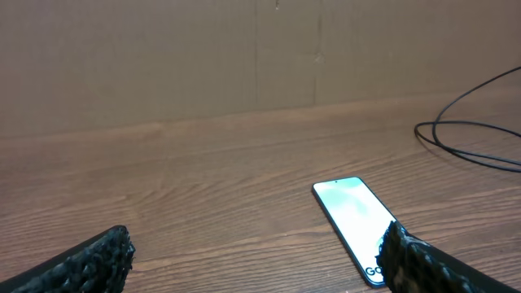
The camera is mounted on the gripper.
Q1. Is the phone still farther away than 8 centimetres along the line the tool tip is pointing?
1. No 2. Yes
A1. 2

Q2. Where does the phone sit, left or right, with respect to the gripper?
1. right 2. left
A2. 1

